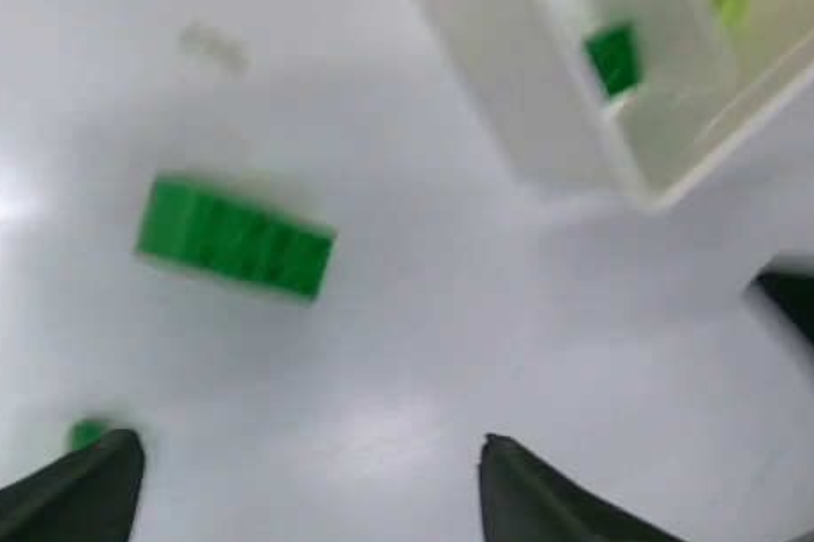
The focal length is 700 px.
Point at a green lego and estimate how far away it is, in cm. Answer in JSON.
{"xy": [203, 228], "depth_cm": 25.7}
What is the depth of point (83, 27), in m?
0.279
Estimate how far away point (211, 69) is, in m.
0.299
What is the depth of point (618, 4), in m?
0.334
